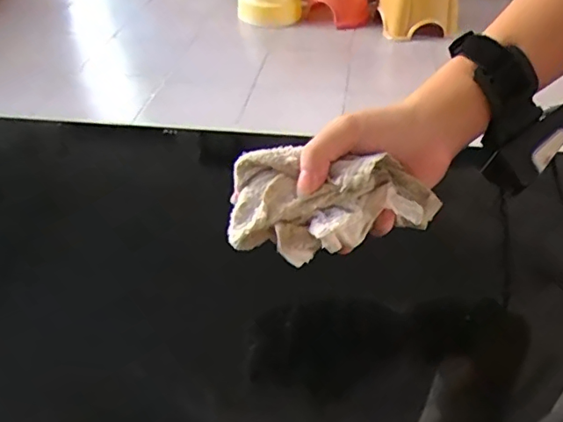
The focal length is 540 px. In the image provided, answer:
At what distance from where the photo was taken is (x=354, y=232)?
1.018ft

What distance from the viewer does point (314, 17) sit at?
2185 mm

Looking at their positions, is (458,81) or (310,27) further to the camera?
(310,27)

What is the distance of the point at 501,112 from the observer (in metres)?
0.337

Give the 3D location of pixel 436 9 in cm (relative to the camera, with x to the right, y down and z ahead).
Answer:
(59.9, -78.3, 203.0)

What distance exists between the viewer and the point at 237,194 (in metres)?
0.353

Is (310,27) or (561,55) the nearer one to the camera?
(561,55)

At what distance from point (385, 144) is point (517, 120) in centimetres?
9.5

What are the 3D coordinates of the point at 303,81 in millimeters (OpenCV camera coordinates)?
(77, -449, 1847)

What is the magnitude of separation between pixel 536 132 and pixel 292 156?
0.164 meters

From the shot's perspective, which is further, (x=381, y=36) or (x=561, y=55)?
(x=381, y=36)

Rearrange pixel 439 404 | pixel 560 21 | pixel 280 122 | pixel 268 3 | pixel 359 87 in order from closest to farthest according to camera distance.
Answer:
pixel 560 21
pixel 439 404
pixel 280 122
pixel 359 87
pixel 268 3

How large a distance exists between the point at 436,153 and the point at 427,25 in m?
1.898

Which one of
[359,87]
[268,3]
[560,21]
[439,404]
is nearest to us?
[560,21]

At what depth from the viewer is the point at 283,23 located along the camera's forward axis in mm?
2155

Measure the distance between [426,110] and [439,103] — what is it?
1.1 cm

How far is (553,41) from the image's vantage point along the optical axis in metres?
0.328

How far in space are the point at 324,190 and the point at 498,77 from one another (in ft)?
0.436

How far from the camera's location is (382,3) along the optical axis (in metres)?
2.035

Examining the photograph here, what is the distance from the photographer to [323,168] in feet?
1.046

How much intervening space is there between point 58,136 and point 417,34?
69.51 inches

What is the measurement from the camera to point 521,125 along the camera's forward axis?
1.124 ft

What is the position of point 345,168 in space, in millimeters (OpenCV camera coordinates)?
(38, -25, 313)
